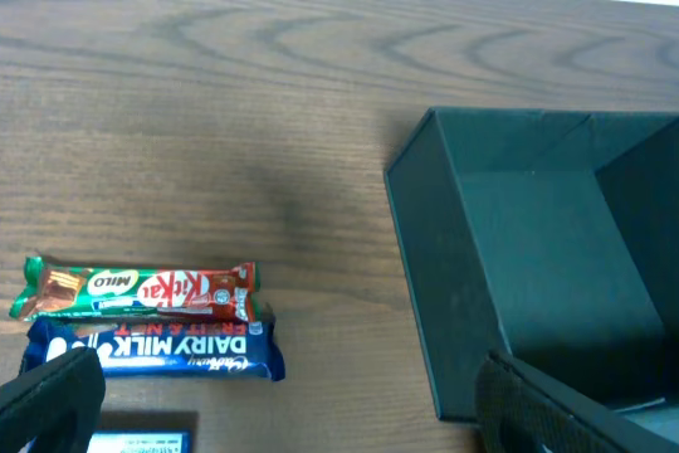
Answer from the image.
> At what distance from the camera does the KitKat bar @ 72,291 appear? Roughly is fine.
231 millimetres
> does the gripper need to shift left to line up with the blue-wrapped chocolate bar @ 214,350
yes
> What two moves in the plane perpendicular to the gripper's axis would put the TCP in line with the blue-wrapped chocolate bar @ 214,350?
left 40 millimetres and down 93 millimetres
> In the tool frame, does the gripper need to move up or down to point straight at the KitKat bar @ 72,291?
down
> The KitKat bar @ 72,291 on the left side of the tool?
yes
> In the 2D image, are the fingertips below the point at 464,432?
no
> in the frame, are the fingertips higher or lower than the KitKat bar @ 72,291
lower
